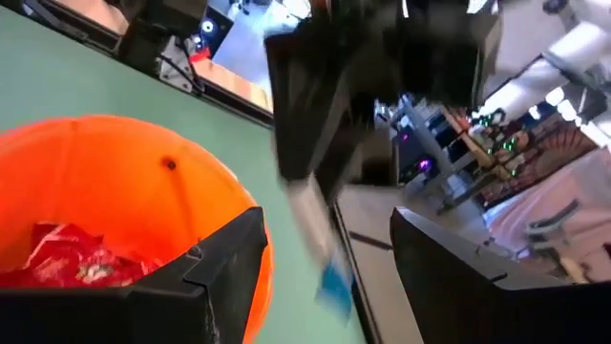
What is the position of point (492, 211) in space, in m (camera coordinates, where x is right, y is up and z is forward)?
(2.406, -0.529, 3.971)

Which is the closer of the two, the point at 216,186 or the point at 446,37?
the point at 446,37

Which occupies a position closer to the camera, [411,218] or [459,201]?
[411,218]

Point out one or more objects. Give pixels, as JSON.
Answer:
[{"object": "blurred bar", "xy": [320, 243]}]

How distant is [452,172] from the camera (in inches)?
126.11

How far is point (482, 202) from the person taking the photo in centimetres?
402.3

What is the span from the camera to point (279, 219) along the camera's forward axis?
47.4 cm

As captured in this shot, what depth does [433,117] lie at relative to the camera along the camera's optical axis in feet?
11.916

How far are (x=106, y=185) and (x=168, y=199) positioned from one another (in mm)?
49

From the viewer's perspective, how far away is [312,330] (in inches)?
15.01

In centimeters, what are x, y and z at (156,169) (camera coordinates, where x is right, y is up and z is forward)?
(-12.7, 0.1, 26.4)

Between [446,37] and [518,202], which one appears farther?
[518,202]

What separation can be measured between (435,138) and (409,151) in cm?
35.7

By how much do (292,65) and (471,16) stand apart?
0.103 meters

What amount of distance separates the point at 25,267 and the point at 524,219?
14.756 feet

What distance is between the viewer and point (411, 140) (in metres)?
3.436

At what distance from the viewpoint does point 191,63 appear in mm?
543

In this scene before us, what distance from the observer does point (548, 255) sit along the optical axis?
135.99 inches
